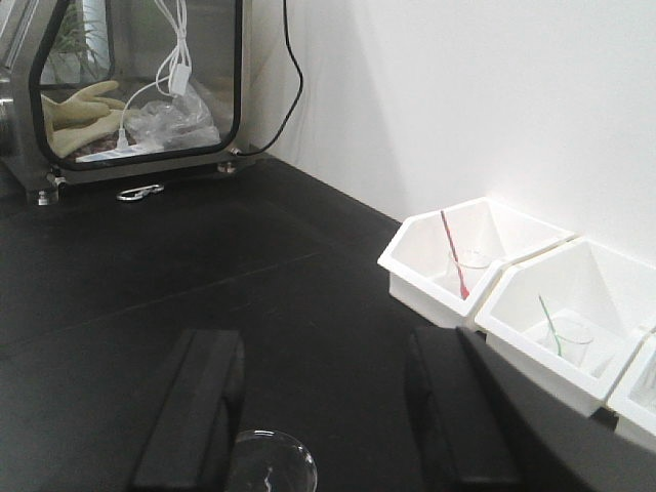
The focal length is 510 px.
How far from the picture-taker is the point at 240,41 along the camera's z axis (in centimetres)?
103.4

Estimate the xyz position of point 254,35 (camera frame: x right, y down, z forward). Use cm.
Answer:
(-17.9, -47.0, 122.7)

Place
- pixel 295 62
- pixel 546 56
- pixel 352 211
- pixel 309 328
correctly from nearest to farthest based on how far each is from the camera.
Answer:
pixel 309 328
pixel 546 56
pixel 352 211
pixel 295 62

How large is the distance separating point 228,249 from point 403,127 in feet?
1.285

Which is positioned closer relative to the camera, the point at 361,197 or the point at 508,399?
the point at 508,399

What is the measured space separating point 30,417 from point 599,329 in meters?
0.695

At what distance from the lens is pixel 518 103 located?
0.757 m

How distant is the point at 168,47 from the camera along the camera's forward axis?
100.0 centimetres

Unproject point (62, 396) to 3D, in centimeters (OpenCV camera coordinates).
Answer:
(-27.2, 17.0, 52.0)

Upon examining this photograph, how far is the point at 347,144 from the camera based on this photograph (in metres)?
1.067

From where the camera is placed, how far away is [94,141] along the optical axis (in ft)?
3.437

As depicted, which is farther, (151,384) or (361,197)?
(361,197)

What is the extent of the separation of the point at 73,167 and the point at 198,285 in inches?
15.47

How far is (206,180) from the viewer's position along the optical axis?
3.639 feet

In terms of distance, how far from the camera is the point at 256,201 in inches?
40.45

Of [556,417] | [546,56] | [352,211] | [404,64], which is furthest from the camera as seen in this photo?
[352,211]

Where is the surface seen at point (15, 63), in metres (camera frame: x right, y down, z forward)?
(-0.491, -0.262, 0.798)

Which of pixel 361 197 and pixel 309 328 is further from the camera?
pixel 361 197

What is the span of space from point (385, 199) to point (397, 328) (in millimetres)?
395

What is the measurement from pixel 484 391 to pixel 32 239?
86.9cm

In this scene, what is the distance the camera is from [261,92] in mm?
1265

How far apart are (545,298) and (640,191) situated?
0.596 feet

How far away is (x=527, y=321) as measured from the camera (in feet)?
2.141
